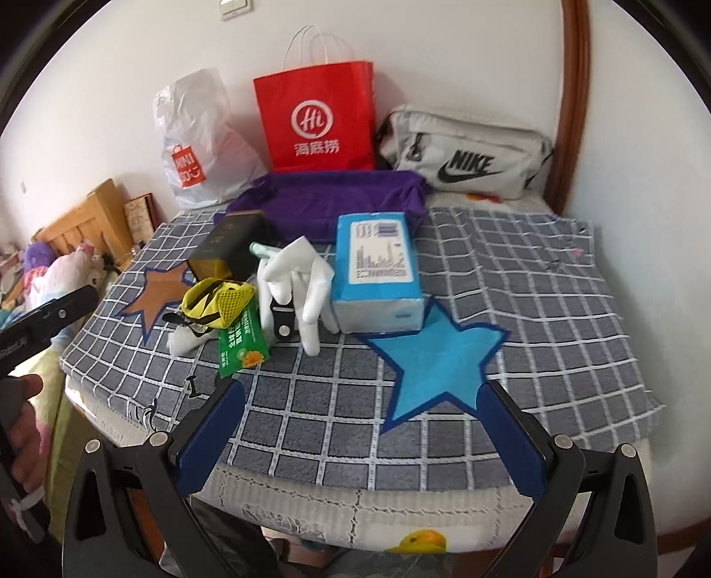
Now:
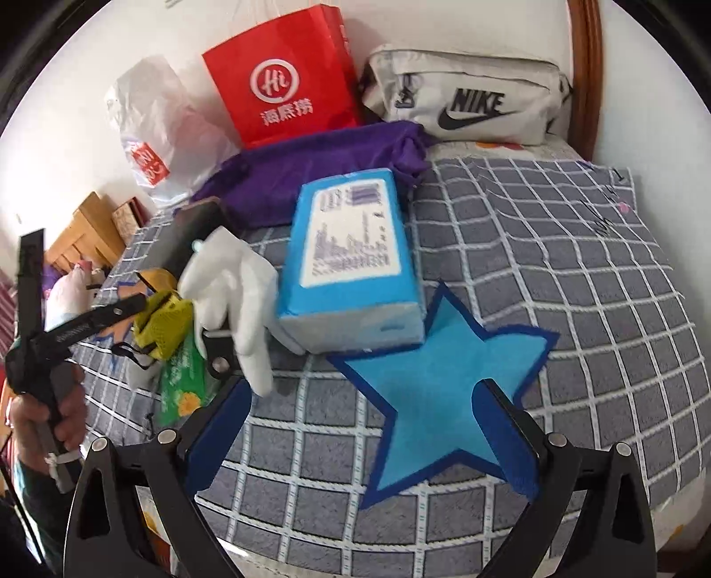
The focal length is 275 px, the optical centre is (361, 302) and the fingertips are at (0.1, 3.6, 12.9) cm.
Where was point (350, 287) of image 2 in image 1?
[382, 286]
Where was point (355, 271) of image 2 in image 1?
[384, 278]
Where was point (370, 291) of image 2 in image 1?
[395, 290]
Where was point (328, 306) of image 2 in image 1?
[367, 296]
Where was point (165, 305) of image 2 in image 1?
[220, 288]
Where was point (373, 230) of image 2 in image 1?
[394, 254]
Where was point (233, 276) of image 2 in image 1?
[298, 271]
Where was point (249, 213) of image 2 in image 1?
[283, 228]
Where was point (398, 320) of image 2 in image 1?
[409, 310]
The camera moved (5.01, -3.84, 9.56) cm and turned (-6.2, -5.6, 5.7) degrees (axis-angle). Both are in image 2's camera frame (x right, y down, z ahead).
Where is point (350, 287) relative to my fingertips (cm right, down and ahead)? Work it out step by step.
Match in image 1: (382, 286)
Lens distortion: small
Without the rotation = (382, 286) rotated by (6.2, 5.6, -5.7) degrees = (407, 252)
Shift in x = 407 - 350 = 57 px
Pixels from centre = 407 - 361 = 46 px
Depth = (focal length × move right - pixels from centre × move ahead) / shift = (275 × 5.01 - 46 × 9.56) / 57 = (1377.75 - 439.76) / 57 = 937.99 / 57 = 16.5 cm
Right of the camera = (x - centre x) × depth / focal length = (350 - 361) × 16.5 / 275 = -0.7 cm
Down from the camera = (y - centre y) × depth / focal length = (287 - 302) × 16.5 / 275 = -0.9 cm
Offset = (right, down, depth) - fingertips = (-0.7, -0.9, 16.5) - (0.1, 3.6, 12.9) = (-0.8, -4.5, 3.6) cm
Would closing now pinch that exact spot? no
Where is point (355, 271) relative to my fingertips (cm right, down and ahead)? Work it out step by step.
Match in image 1: (384, 278)
Lens distortion: small
Without the rotation = (384, 278) rotated by (6.2, 5.6, -5.7) degrees = (408, 244)
Shift in x = 408 - 355 = 53 px
Pixels from centre = 408 - 361 = 47 px
Depth = (focal length × move right - pixels from centre × move ahead) / shift = (275 × 5.01 - 47 × 9.56) / 53 = (1377.75 - 449.32) / 53 = 928.43 / 53 = 17.5 cm
Right of the camera = (x - centre x) × depth / focal length = (355 - 361) × 17.5 / 275 = -0.4 cm
Down from the camera = (y - centre y) × depth / focal length = (271 - 302) × 17.5 / 275 = -2.0 cm
Offset = (right, down, depth) - fingertips = (-0.4, -2.0, 17.5) - (0.1, 3.6, 12.9) = (-0.5, -5.6, 4.6) cm
Would closing now pinch that exact spot? no
